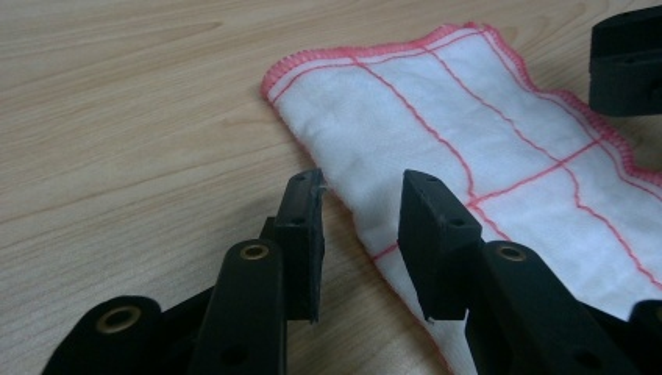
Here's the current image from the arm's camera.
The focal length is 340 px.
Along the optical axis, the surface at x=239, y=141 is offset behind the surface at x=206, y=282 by 28 mm.
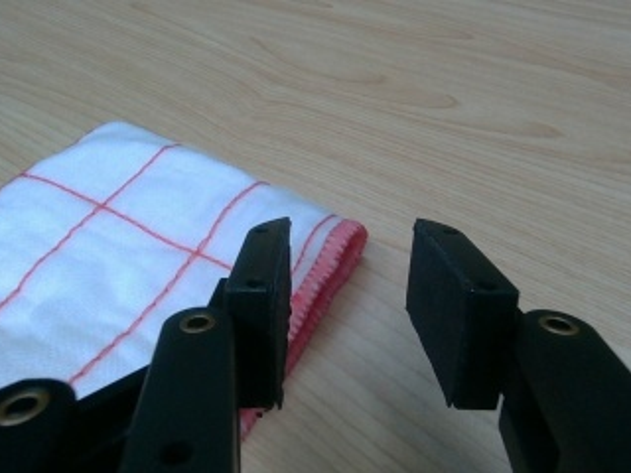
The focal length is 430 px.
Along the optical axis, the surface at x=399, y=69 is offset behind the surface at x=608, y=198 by 65 mm.
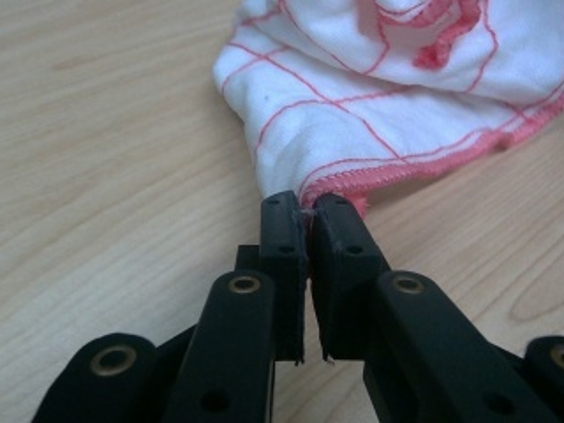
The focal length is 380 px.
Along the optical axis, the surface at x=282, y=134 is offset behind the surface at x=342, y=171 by 22 mm.
